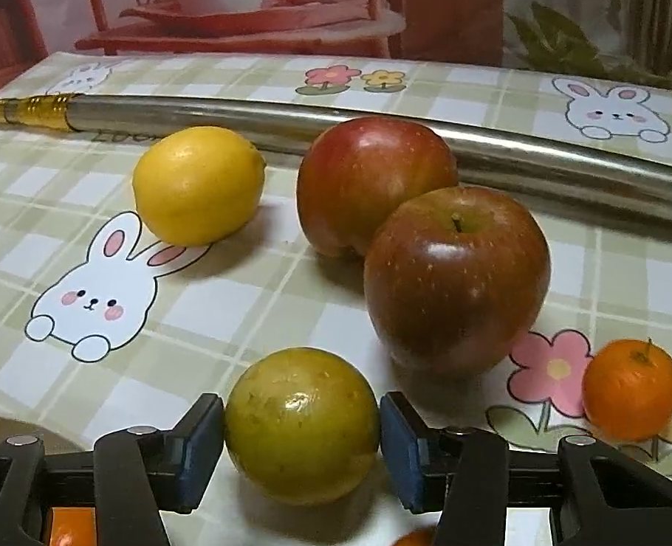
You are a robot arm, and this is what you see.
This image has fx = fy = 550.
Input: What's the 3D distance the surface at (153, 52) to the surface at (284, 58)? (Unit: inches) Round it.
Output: That's roughly 13 inches.
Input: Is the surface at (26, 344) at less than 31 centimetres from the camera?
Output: yes
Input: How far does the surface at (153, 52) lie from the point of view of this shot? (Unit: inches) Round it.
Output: The surface at (153, 52) sits about 27 inches away.
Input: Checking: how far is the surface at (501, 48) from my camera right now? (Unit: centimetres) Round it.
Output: Roughly 56 centimetres.
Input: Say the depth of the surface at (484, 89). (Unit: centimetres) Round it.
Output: It's 35 centimetres away.
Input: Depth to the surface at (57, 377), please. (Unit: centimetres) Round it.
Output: Maybe 22 centimetres.
